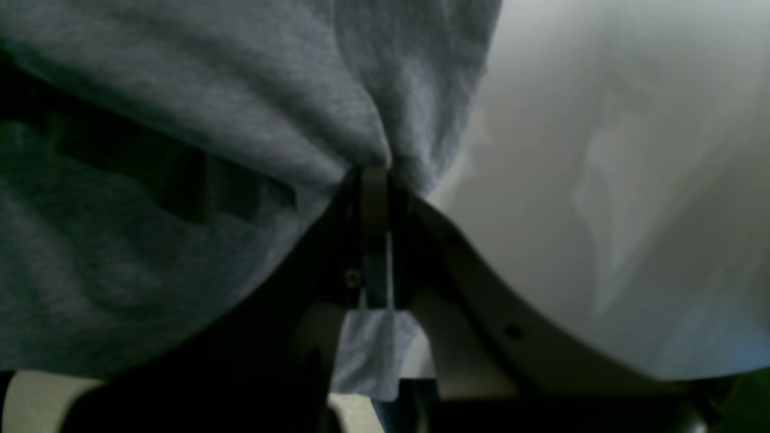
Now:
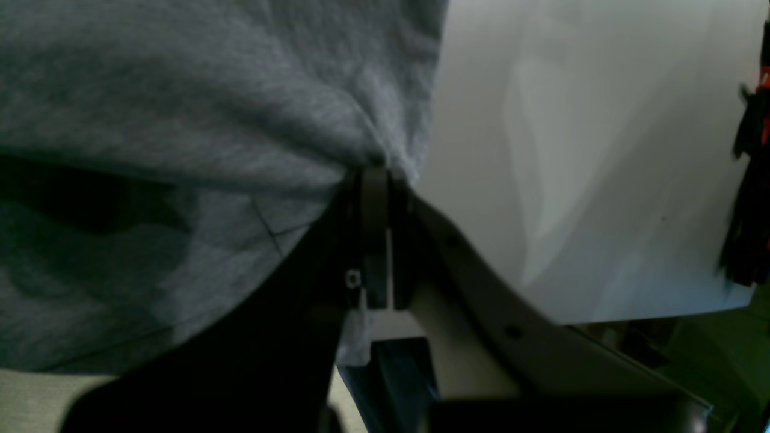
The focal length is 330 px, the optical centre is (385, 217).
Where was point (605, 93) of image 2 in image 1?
[655, 146]
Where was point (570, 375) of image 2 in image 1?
on the gripper
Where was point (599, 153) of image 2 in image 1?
[649, 205]
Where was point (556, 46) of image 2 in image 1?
[602, 103]
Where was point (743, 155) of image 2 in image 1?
out of view
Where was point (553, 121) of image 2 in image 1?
[599, 173]
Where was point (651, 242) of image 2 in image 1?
[710, 298]
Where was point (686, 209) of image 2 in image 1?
[750, 265]
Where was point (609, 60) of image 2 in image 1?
[659, 114]
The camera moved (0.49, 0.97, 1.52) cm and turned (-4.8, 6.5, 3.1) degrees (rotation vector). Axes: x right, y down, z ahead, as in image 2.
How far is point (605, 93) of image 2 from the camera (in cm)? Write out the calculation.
Match in image 1: (655, 146)
Lens distortion: small
Corrected for the turn = (655, 146) rotated by (4.8, -6.5, -3.1) degrees = (598, 111)
Parallax in y = 111 - 93 = 18 px
Pixels from centre = 111 - 217 = -106 px
Depth = (focal length × move down - pixels from centre × move ahead) / parallax = (330 × 0.97 - (-106) × 1.52) / 18 = (320.1 - (-161.12)) / 18 = 481.22 / 18 = 26.7 cm
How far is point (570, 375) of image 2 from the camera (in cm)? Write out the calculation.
Match in image 1: it moves with the camera, so can't triangulate
Estimated depth ≈ 5.1 cm
